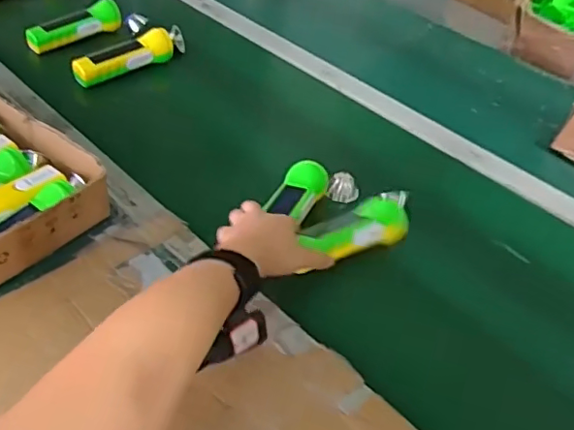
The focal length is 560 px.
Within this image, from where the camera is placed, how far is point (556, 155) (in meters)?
0.900

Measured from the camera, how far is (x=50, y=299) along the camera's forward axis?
0.546 m

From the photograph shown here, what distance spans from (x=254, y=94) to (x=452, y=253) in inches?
15.94

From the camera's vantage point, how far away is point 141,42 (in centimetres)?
89.8

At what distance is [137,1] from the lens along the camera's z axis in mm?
1188

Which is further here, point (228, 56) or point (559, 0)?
point (559, 0)

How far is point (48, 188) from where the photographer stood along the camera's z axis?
0.586 meters

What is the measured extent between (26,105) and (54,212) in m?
0.310

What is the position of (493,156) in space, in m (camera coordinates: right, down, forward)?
(0.267, -0.074, 0.861)

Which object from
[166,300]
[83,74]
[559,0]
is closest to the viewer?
[166,300]

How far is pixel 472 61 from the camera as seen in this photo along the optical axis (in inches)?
41.53

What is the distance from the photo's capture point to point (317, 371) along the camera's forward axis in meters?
0.546

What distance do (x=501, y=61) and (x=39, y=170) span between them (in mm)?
807

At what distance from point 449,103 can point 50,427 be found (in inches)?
32.69

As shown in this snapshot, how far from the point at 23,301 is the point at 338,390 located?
0.328 m

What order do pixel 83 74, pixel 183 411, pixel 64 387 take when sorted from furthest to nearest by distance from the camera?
pixel 83 74 → pixel 183 411 → pixel 64 387

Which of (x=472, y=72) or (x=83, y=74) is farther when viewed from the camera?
(x=472, y=72)

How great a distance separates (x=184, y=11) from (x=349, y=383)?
30.97 inches

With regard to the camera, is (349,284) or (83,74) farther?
(83,74)

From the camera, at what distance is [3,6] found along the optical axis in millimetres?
1047

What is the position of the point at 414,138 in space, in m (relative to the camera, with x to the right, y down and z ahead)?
(0.173, -0.105, 0.893)

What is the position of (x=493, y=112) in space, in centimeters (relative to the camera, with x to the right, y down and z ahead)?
(29.1, -14.6, 94.8)

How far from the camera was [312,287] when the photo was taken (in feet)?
2.197
